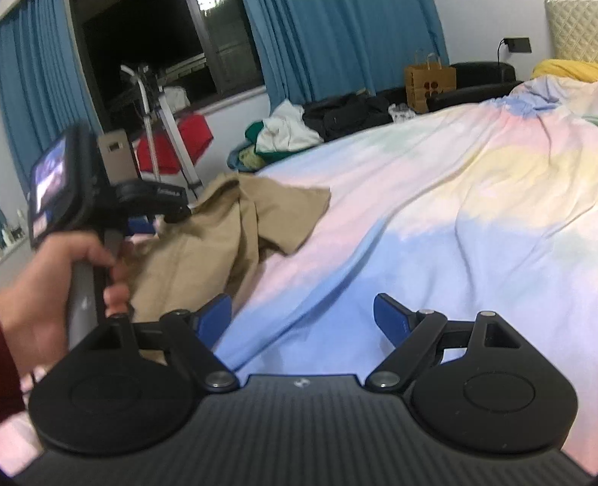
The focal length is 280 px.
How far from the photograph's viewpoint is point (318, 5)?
1.298 meters

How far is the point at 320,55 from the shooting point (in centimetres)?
146.7

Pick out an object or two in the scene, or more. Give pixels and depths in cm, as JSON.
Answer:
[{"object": "brown paper bag", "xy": [429, 87], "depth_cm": 141.4}, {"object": "bedspread", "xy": [431, 208], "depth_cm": 29.5}]

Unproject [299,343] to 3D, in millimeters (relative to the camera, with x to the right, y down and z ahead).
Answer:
(0, 76, 203)

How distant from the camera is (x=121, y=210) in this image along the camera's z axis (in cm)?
20.9

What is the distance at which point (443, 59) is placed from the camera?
156.0 centimetres

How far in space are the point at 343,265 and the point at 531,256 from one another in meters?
0.177

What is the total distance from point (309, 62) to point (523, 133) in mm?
1428

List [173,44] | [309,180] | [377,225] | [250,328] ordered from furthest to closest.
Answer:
[173,44] > [309,180] > [377,225] > [250,328]

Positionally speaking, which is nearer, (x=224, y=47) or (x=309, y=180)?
(x=309, y=180)

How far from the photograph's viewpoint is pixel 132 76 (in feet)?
2.894

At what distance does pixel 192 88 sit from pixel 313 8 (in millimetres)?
1024

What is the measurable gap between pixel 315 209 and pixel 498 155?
322 millimetres

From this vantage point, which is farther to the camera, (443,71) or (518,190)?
(443,71)

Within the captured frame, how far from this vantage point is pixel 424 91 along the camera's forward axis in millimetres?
1440

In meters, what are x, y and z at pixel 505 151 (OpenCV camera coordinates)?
(0.349, -0.151, 0.363)

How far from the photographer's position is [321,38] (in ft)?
4.634

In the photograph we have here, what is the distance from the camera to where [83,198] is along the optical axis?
170mm
